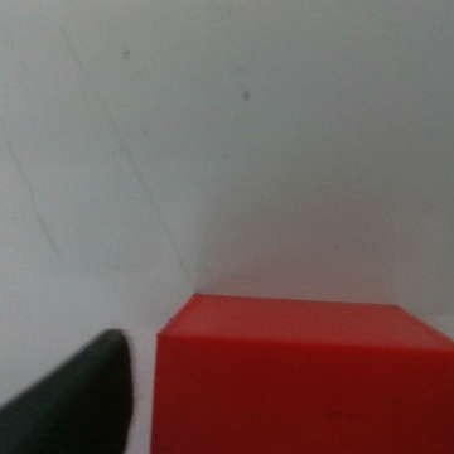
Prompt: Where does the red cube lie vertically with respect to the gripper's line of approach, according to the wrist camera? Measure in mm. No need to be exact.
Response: Nudge it 17 mm up.

